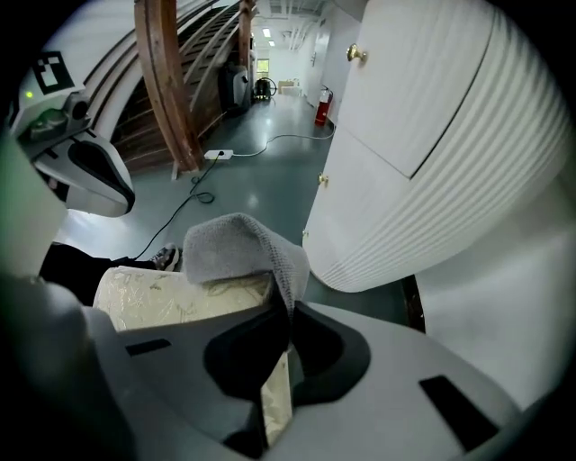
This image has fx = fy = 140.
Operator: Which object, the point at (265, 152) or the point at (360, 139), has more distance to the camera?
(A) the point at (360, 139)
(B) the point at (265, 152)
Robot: B
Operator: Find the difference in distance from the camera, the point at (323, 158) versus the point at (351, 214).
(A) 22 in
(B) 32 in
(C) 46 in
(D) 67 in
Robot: B
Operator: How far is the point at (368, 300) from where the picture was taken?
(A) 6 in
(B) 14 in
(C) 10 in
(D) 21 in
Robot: D
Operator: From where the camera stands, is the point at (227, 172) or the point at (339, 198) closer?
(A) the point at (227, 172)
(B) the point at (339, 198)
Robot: B
